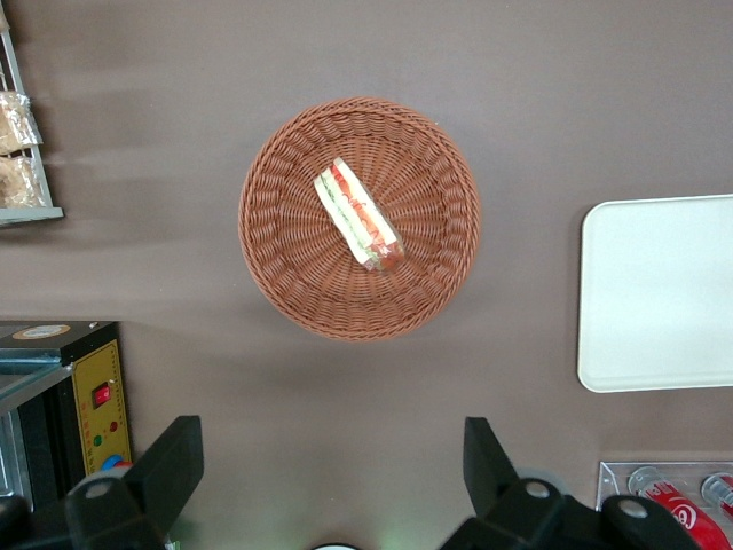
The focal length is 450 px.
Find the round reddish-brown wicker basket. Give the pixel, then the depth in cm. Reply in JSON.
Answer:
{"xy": [275, 264], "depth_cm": 57.7}

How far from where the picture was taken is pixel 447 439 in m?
0.65

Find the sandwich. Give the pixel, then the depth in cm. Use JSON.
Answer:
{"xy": [357, 215], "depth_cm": 48.8}

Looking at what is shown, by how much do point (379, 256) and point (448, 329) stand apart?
199 millimetres

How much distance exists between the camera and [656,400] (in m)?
0.63

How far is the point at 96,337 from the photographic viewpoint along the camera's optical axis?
0.57 metres

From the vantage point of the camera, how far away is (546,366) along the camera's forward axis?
2.044 ft

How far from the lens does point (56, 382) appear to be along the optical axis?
19.75 inches

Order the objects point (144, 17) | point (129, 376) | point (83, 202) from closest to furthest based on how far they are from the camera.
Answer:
1. point (144, 17)
2. point (83, 202)
3. point (129, 376)

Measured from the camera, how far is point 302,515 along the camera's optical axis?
0.68 m

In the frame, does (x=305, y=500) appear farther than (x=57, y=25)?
Yes

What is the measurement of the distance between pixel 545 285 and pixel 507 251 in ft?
0.23

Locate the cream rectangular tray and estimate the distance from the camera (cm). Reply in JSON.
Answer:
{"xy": [657, 292], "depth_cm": 59.8}

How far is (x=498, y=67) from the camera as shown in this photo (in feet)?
1.80

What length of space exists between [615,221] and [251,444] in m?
0.60

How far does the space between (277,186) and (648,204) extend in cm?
48.2

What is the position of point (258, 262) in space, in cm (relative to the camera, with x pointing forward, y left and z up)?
(55.3, 13.9, 2.2)

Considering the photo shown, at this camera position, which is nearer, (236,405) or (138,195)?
(138,195)

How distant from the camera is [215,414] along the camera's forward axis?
0.65 meters

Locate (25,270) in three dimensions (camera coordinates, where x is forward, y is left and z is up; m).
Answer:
(0.614, 0.478, 0.014)
